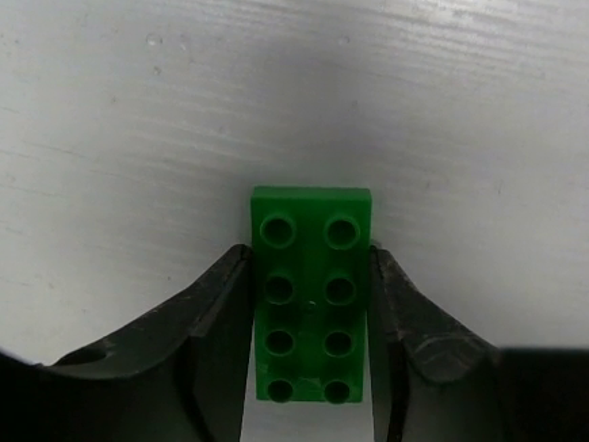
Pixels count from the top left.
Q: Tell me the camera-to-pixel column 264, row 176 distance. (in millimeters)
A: 144 millimeters.
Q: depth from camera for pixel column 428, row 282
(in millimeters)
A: 152 millimeters.
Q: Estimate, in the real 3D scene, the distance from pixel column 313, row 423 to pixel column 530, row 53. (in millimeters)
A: 127 millimeters.
